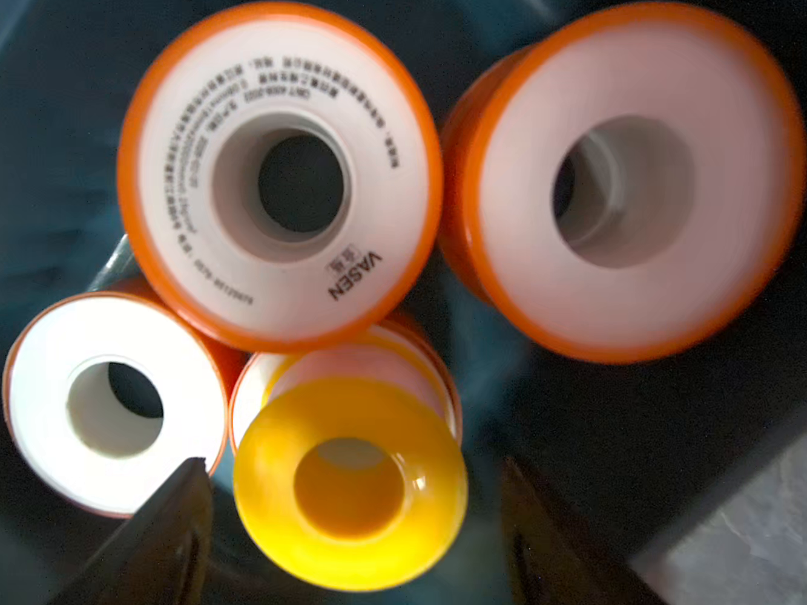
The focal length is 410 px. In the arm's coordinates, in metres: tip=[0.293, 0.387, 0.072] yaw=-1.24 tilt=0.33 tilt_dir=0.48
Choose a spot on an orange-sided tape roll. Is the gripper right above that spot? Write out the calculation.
Orange-sided tape roll: pixel (297, 277)
Going straight down, the gripper lands at: (354, 445)
Error right in the image ≈ -0.013 m
Error up in the image ≈ 0.045 m
Image right, in the arm's axes = (cos(yaw), sin(yaw)) = (cos(-1.24), sin(-1.24)) = (0.325, -0.946)
Image up, in the arm's axes = (-sin(yaw), cos(yaw)) = (0.946, 0.325)
Move = error right · image right + error up · image up = -0.013 · (0.325, -0.946) + 0.045 · (0.946, 0.325) = (0.038, 0.027) m
Target = tip + move = (0.293, 0.387) + (0.038, 0.027) = (0.331, 0.414) m
Distance to move = √(0.038² + 0.027²) = 0.047 m
Lined up (within 0.02 m)? 0.047 ≥ 0.02, so no
